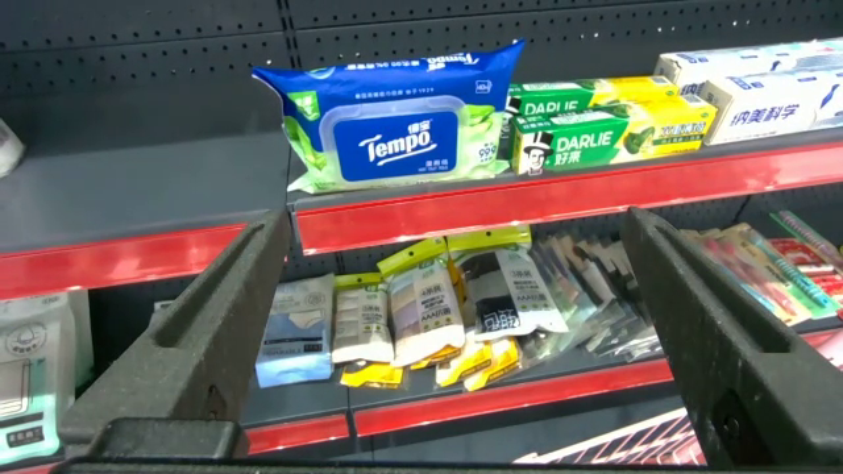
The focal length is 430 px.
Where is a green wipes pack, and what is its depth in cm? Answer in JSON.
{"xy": [393, 123], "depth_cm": 27.3}
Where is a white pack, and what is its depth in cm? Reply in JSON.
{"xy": [361, 329], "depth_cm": 69.5}
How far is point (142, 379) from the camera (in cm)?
7.3
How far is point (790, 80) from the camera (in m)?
0.323
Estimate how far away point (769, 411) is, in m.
0.070
